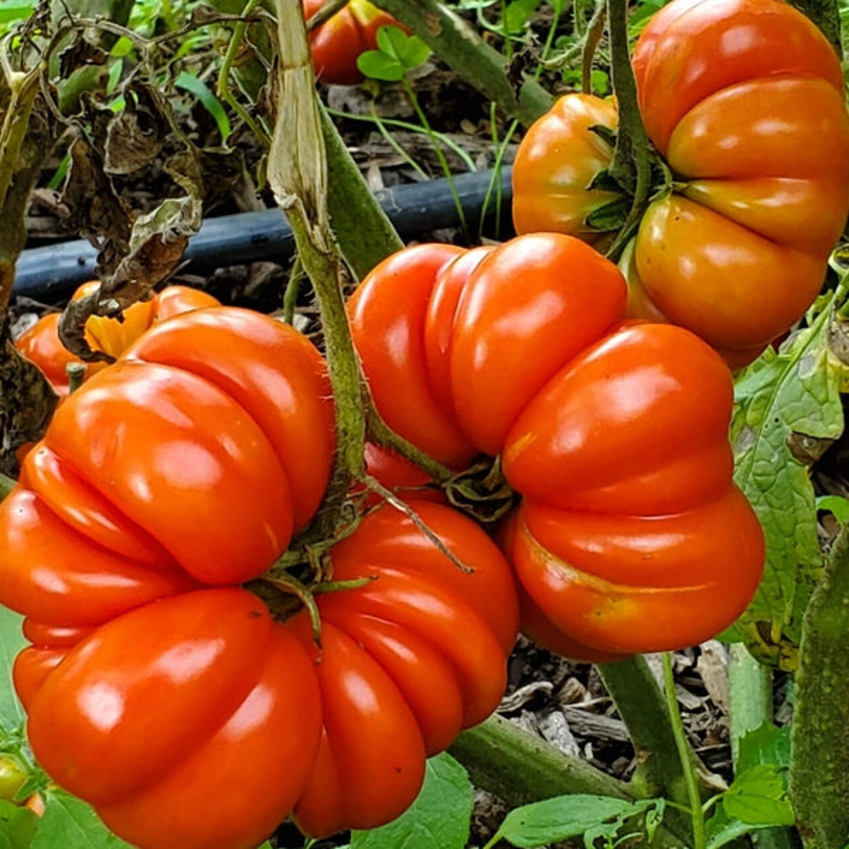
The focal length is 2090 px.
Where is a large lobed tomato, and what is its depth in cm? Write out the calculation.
Location: (283, 694)
Endpoints: (50, 774), (517, 613)
Size in the image = √((517 - 50)² + (774 - 613)²) = 494 px
Physical size ≈ 10.4 cm
Distance = focal length × physical size / size in the image = 2090 × 10.4 / 494 = 44.0 cm
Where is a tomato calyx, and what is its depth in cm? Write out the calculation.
Location: (481, 491)
Endpoints: (447, 481), (517, 503)
Size in the image = √((517 - 447)² + (503 - 481)²) = 73 px
Physical size ≈ 1.7 cm
Distance = focal length × physical size / size in the image = 2090 × 1.7 / 73 = 48.7 cm
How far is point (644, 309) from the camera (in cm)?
52.6
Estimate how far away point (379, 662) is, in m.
0.457
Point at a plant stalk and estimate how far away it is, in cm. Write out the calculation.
Location: (648, 728)
Endpoints: (621, 661), (685, 807)
Size in the image = √((685 - 621)² + (807 - 661)²) = 159 px
Physical size ≈ 4.9 cm
Distance = focal length × physical size / size in the image = 2090 × 4.9 / 159 = 64.4 cm
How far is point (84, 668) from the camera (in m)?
0.430
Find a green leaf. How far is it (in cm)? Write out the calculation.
Location: (568, 819)
Endpoints: (493, 838), (657, 804)
Size in the image = √((657 - 493)² + (838 - 804)²) = 167 px
Physical size ≈ 4.1 cm
Distance = focal length × physical size / size in the image = 2090 × 4.1 / 167 = 51.3 cm
